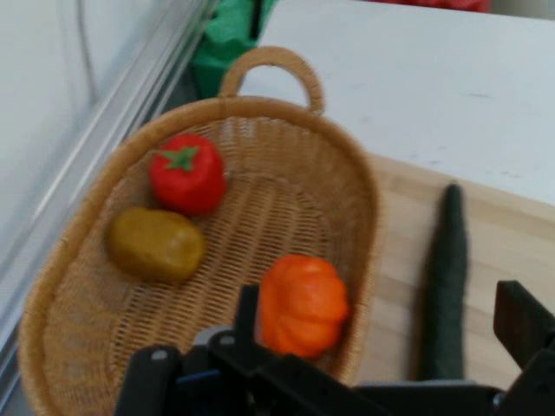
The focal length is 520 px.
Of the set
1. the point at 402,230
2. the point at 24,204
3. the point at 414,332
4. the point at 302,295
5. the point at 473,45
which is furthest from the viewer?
the point at 473,45

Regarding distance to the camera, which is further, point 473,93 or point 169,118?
point 473,93

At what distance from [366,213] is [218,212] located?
15.4 cm

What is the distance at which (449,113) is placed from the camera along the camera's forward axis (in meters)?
0.616

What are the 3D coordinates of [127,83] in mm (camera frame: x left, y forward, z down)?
(206, 724, -170)

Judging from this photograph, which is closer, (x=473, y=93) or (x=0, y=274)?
(x=0, y=274)

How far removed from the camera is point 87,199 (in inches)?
18.36

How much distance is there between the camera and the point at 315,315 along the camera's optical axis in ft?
1.286

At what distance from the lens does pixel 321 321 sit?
1.287 feet

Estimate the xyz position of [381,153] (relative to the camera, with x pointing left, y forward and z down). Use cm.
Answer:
(-11.5, 58.7, -6.0)

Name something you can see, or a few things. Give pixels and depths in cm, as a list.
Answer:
- basket (347,173): 50.3 cm

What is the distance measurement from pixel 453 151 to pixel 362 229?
0.184 m

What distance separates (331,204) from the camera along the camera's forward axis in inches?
20.37

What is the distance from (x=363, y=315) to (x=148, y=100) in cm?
46.6

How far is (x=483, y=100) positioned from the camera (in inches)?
24.55

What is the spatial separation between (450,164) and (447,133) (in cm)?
4.6

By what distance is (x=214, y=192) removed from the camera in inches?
19.79

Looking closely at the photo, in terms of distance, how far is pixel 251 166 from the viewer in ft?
1.826
